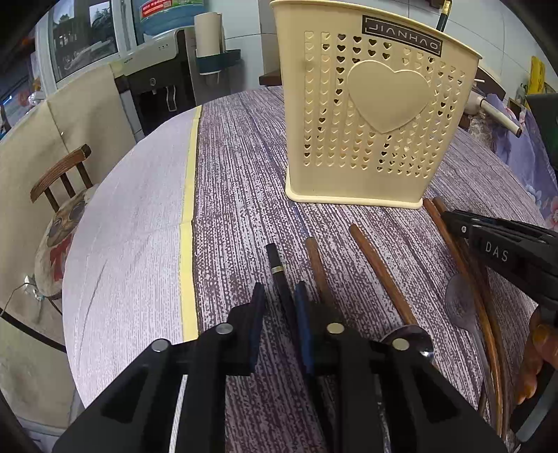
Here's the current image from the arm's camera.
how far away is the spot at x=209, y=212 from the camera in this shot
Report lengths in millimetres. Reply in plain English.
174 millimetres or so.
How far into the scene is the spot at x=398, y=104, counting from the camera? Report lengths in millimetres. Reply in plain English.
Close to 99 millimetres.
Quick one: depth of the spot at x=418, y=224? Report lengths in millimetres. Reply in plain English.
Somewhere near 157 millimetres.
